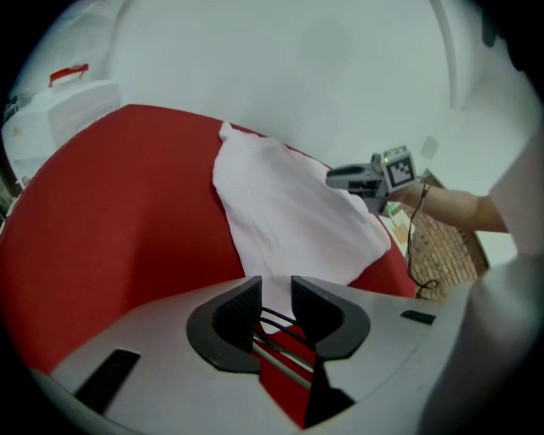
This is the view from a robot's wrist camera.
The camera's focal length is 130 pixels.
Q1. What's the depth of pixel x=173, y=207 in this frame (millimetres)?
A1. Around 126 mm.

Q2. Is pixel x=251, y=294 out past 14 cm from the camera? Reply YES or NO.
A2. NO.

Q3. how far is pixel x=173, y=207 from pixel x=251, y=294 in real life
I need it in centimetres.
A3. Around 12.7 cm.

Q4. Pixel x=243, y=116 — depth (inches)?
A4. Around 15.8 in.

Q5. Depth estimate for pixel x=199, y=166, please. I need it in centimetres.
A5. Around 18.8 cm.

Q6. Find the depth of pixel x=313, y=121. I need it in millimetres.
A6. Around 481 mm.

